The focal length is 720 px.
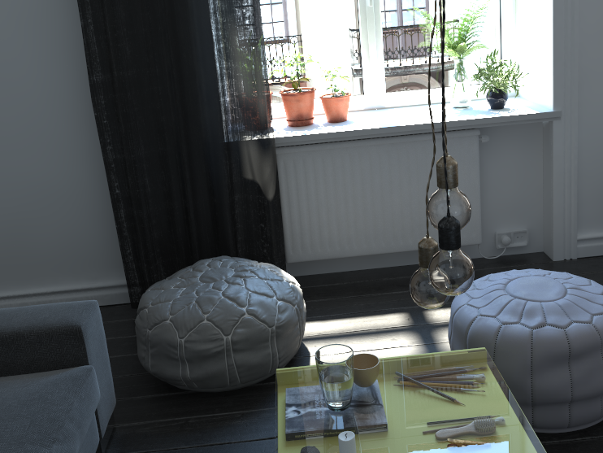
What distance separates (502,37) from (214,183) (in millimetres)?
1744

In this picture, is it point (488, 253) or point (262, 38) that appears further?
point (488, 253)

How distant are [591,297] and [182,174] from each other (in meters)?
1.81

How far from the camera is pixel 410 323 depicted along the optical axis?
10.3 ft

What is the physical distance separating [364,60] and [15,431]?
2.55m

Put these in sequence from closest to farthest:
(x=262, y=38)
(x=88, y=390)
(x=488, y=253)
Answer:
(x=88, y=390)
(x=262, y=38)
(x=488, y=253)

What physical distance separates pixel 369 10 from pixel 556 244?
1.53m

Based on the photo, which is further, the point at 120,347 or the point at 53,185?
the point at 53,185

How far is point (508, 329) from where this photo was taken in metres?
2.27

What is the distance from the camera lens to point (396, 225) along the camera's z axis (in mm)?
3573

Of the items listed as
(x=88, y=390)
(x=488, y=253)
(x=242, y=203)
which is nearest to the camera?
(x=88, y=390)

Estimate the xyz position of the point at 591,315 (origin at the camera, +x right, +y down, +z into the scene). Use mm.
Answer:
(921, 280, 2285)

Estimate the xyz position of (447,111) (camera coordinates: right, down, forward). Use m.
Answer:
(0.74, -0.58, 3.59)

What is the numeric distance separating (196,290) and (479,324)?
1079mm

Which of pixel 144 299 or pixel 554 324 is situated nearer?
pixel 554 324

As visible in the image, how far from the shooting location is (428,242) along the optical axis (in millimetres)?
1255

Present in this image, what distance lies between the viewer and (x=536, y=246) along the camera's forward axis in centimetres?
373

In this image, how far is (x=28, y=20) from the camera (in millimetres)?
3182

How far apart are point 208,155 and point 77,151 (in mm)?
641

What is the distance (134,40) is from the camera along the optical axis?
121 inches

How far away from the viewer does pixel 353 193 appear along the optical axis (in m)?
3.51

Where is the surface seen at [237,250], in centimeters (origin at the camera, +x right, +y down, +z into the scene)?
(-30, 11, 342)

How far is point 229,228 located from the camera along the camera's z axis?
3346mm
